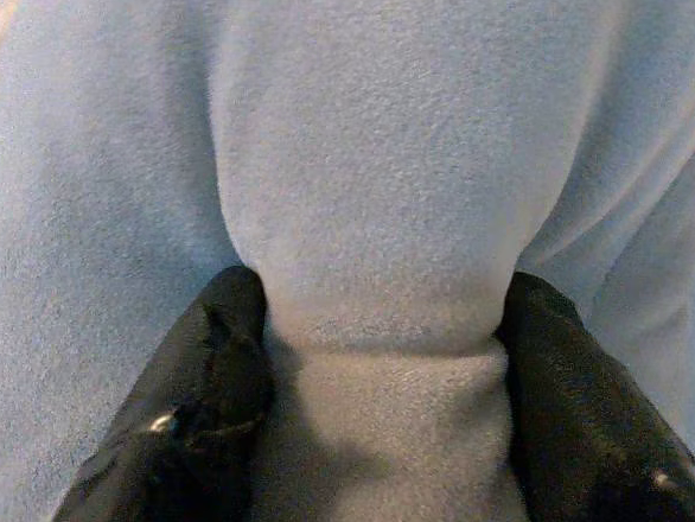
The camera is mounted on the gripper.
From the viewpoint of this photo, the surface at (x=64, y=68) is 8.6cm away.
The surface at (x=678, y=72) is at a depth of 7.8cm.
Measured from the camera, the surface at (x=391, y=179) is 6.6cm away.
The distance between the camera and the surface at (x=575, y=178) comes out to 8.2cm.
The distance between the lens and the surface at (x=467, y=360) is 7.3cm.
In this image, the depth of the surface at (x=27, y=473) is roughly 8.7cm.
